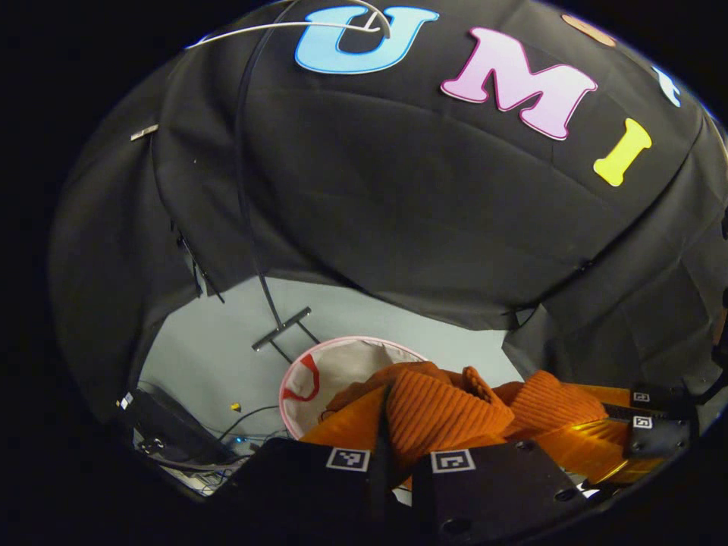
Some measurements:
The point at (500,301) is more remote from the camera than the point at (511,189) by 0.378 m.
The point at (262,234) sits 0.904 m from the camera.
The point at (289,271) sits 1.119 m from the camera.
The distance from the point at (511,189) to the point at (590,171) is 0.251 m.
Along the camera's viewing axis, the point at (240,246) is 0.976 m out.
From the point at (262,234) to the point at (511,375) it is 1.345 m.
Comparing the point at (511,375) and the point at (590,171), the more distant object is the point at (511,375).
